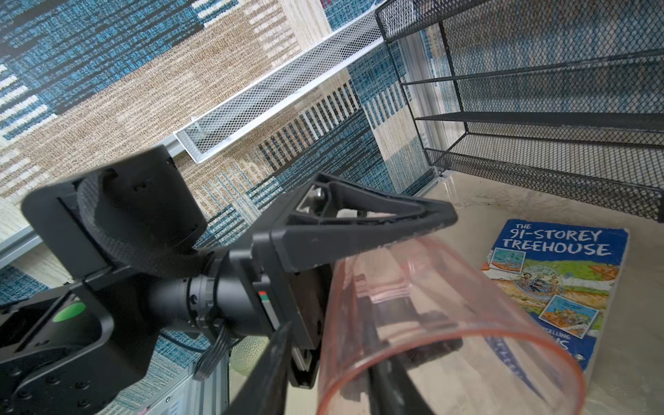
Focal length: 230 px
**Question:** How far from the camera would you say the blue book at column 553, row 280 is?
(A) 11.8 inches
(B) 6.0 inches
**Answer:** A

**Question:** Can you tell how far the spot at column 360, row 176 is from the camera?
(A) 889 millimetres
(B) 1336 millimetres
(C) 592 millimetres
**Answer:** C

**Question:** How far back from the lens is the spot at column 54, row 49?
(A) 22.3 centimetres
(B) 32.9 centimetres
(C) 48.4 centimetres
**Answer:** B

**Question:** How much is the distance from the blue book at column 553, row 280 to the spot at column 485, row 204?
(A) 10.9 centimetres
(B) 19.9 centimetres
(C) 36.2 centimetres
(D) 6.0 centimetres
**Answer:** B

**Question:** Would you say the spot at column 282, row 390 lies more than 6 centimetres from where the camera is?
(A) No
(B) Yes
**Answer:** B

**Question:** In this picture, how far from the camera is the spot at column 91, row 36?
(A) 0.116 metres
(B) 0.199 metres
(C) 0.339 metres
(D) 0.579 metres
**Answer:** C

